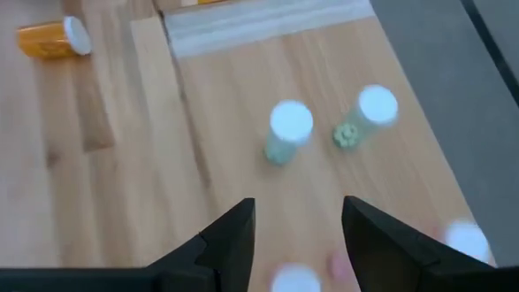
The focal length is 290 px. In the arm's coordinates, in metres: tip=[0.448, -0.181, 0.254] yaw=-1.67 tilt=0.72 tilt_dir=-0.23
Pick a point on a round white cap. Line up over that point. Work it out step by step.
Round white cap: at (295, 288)
Spot straight below the gripper: (270, 236)
Offset right in the picture ~ 0.007 m
Offset up in the picture ~ -0.031 m
Picture right, in the arm's axes = (cos(yaw), sin(yaw)) = (cos(-1.67), sin(-1.67)) = (-0.099, -0.995)
Picture up, in the arm's axes = (-sin(yaw), cos(yaw)) = (0.995, -0.099)
Move = offset right * picture right + offset up * picture up = 0.007 * (-0.099, -0.995) + (-0.031) * (0.995, -0.099) = (-0.032, -0.004) m
Goal = tip + move = (0.448, -0.181) + (-0.032, -0.004) = (0.416, -0.185) m
Length of the move = sqrt((-0.032)**2 + (-0.004)**2) = 0.032 m
Lined up before moving (within 0.02 m)? 0.032 >= 0.02, so no
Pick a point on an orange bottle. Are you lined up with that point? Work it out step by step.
Orange bottle: at (57, 39)
Spot straight below the gripper: (270, 236)
Offset right in the picture ~ -0.259 m
Offset up in the picture ~ 0.243 m
Picture right, in the arm's axes = (cos(yaw), sin(yaw)) = (cos(-1.67), sin(-1.67)) = (-0.099, -0.995)
Picture up, in the arm's axes = (-sin(yaw), cos(yaw)) = (0.995, -0.099)
Move = offset right * picture right + offset up * picture up = -0.259 * (-0.099, -0.995) + 0.243 * (0.995, -0.099) = (0.267, 0.234) m
Goal = tip + move = (0.448, -0.181) + (0.267, 0.234) = (0.715, 0.053) m
Length of the move = sqrt(0.267**2 + 0.234**2) = 0.355 m
Lined up (within 0.02 m)? 0.355 >= 0.02, so no
